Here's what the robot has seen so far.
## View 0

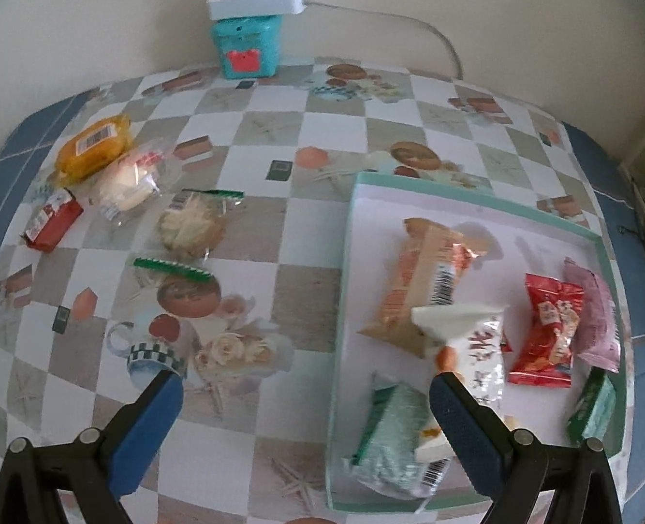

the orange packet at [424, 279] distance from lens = 17.5cm.
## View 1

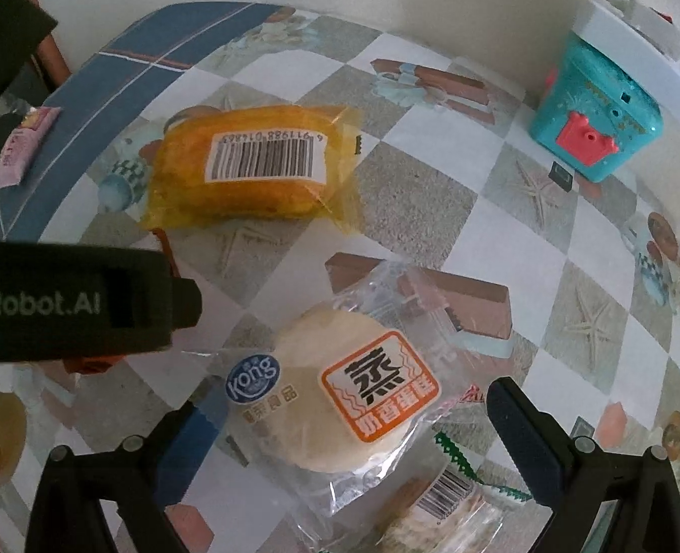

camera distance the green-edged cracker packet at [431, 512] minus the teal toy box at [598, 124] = -3.6cm.
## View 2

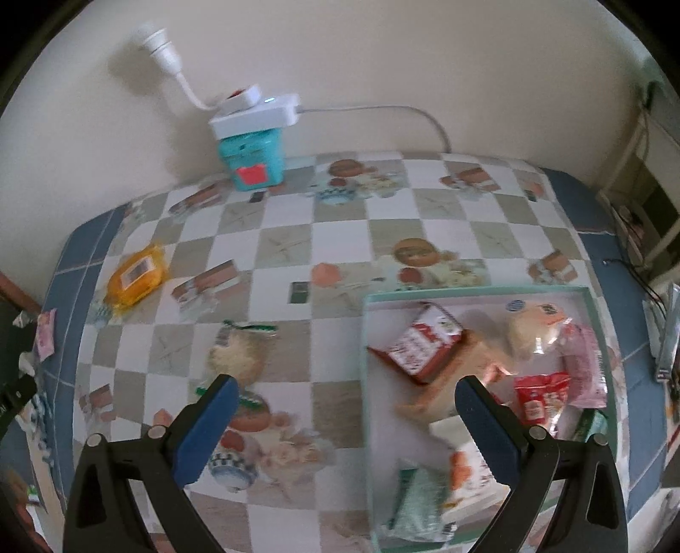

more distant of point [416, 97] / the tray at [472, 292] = Point [416, 97].
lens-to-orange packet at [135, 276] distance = 24.6cm.
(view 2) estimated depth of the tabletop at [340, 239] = 29.8cm.
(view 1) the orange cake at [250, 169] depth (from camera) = 11.9cm.
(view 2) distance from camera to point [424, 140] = 35.9cm.
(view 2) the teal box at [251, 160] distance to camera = 29.5cm.
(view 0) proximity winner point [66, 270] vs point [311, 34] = Point [66, 270].
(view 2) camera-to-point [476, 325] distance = 24.3cm.
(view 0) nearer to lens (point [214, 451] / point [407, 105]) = Point [214, 451].
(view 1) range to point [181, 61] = 21.1cm.
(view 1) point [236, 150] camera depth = 12.0cm.
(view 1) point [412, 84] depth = 19.5cm.
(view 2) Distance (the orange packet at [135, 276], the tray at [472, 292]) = 38.5cm.
